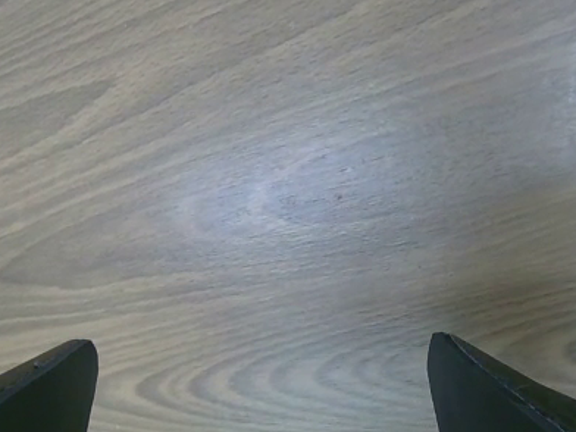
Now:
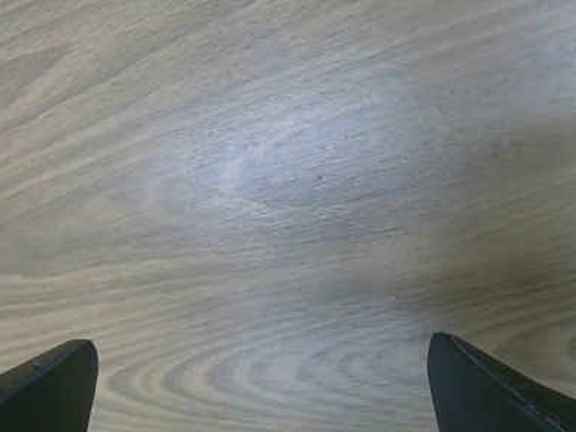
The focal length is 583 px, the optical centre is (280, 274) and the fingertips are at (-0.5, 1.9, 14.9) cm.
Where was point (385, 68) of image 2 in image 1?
[399, 100]
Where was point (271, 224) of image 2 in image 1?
[294, 239]
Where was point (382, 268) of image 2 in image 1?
[395, 279]
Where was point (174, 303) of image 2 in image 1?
[202, 312]
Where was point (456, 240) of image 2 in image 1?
[462, 253]
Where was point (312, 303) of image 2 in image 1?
[330, 312]
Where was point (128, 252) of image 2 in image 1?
[161, 265]
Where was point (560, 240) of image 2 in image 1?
[556, 252]
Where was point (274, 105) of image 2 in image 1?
[299, 132]
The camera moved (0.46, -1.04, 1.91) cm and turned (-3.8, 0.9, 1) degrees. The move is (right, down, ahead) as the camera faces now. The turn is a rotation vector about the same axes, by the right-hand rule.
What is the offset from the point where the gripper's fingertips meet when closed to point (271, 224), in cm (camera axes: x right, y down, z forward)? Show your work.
Match in image 1: (294, 239)
Lens distortion: small
Corrected for the turn = (294, 239) rotated by (3.8, -0.9, -1) degrees = (284, 200)
Shift in y = 200 - 224 = -24 px
Pixels from centre = 200 - 274 = -74 px
Depth = (focal length × move down - pixels from centre × move ahead) / shift = (583 × (-1.04) - (-74) × 1.91) / (-24) = (-606.32 - (-141.34)) / (-24) = -464.98 / (-24) = 19.4 cm
Right of the camera = (x - centre x) × depth / focal length = (271 - 280) × 19.4 / 583 = -0.3 cm
Down from the camera = (y - centre y) × depth / focal length = (224 - 274) × 19.4 / 583 = -1.7 cm
From the fingertips = (right, down, depth) - fingertips = (-0.3, -1.7, 19.4) - (-0.5, 1.9, 14.9) = (0.2, -3.6, 4.5) cm
Between the fingers? no
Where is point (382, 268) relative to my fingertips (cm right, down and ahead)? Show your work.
Match in image 1: (395, 279)
Lens distortion: small
Corrected for the turn = (395, 279) rotated by (3.8, -0.9, -1) degrees = (385, 238)
Shift in y = 238 - 268 = -30 px
Pixels from centre = 238 - 274 = -36 px
Depth = (focal length × move down - pixels from centre × move ahead) / shift = (583 × (-1.04) - (-36) × 1.91) / (-30) = (-606.32 - (-68.76)) / (-30) = -537.56 / (-30) = 17.9 cm
Right of the camera = (x - centre x) × depth / focal length = (382 - 280) × 17.9 / 583 = 3.1 cm
Down from the camera = (y - centre y) × depth / focal length = (268 - 274) × 17.9 / 583 = -0.2 cm
From the fingertips = (right, down, depth) - fingertips = (3.1, -0.2, 17.9) - (-0.5, 1.9, 14.9) = (3.6, -2.1, 3.0) cm
Between the fingers? no
